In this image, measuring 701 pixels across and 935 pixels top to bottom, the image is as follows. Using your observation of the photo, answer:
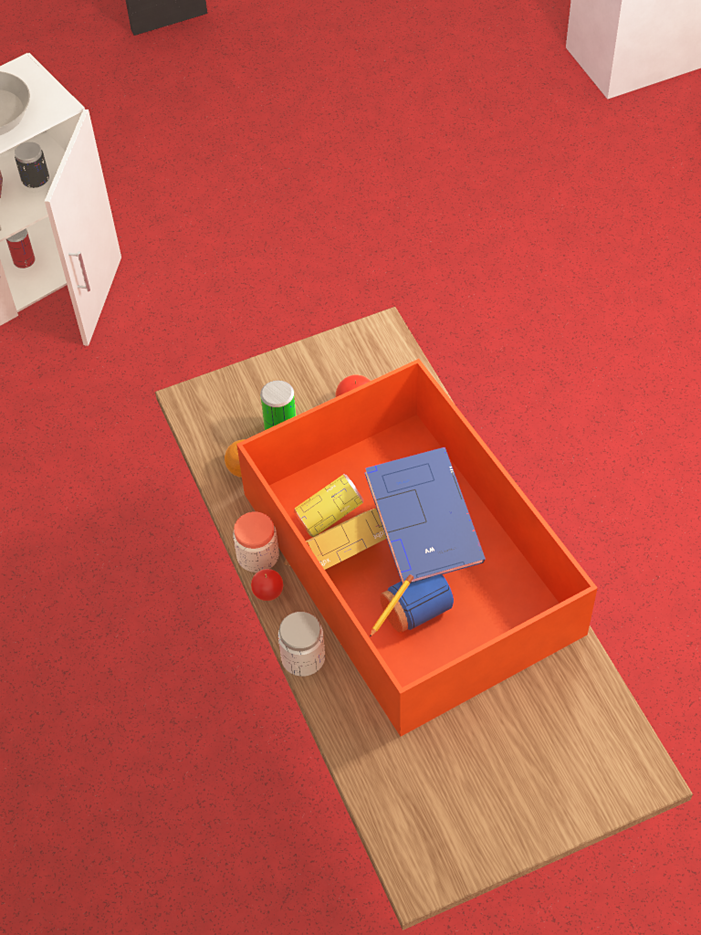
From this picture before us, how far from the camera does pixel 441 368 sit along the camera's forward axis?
419.3 cm

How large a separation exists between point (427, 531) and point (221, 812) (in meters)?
1.10

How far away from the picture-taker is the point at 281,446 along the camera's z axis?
2862 millimetres

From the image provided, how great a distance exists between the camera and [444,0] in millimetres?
5119

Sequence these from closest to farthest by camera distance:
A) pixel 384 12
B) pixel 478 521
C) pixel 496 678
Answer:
1. pixel 496 678
2. pixel 478 521
3. pixel 384 12

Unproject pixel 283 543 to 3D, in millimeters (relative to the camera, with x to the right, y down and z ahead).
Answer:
(-127, 144, 2804)

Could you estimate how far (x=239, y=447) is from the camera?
2.79 m

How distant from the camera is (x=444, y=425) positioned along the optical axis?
290.5 centimetres

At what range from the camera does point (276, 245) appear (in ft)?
14.71

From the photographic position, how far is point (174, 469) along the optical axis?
4.02m

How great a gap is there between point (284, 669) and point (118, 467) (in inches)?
57.57

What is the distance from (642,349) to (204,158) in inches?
59.98

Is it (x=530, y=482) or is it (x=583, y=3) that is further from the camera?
(x=583, y=3)

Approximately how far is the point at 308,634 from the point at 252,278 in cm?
198.7

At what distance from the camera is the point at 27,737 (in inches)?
140.94

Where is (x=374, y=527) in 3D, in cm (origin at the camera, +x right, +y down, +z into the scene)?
(4.5, 11.1, 277.2)

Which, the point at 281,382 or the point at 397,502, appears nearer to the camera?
the point at 397,502
